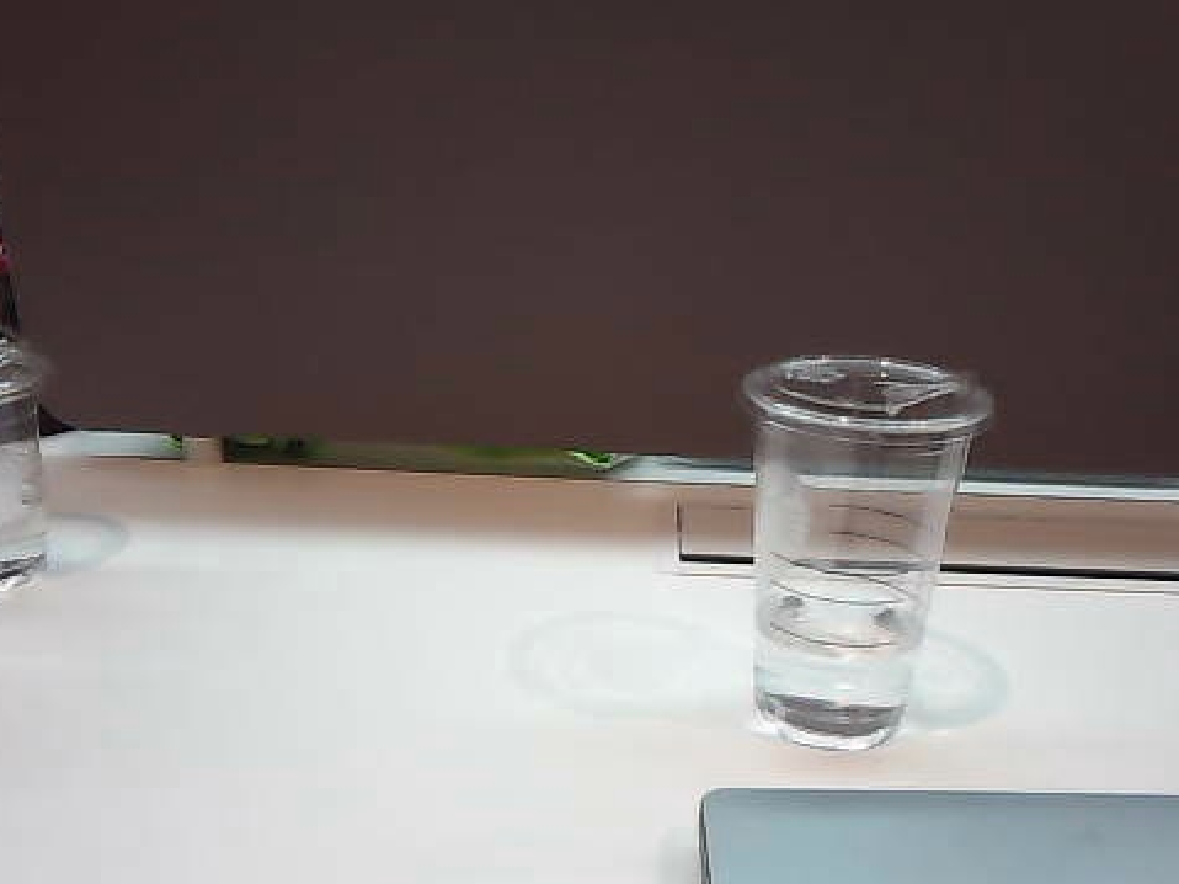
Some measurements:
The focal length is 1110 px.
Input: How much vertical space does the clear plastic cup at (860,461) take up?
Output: 14.4 cm.
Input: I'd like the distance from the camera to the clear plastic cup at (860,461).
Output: 39.7 cm.
